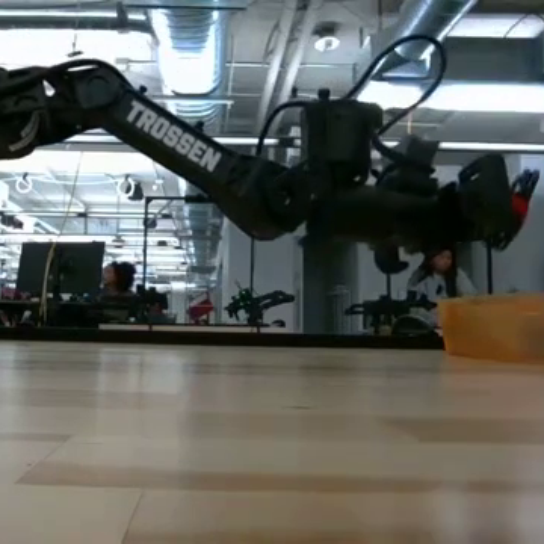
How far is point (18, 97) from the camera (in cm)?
38.8
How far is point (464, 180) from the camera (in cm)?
42.8
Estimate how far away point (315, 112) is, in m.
0.468
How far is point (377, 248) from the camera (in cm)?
48.8
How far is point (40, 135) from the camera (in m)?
0.465
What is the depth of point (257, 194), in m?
0.424
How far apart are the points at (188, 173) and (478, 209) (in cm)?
24.7
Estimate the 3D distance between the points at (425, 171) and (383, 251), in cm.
11.0
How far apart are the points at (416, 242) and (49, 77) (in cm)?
36.1
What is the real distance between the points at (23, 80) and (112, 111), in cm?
7.4
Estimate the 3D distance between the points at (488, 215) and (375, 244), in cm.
10.0
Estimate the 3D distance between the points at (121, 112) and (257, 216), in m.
0.147
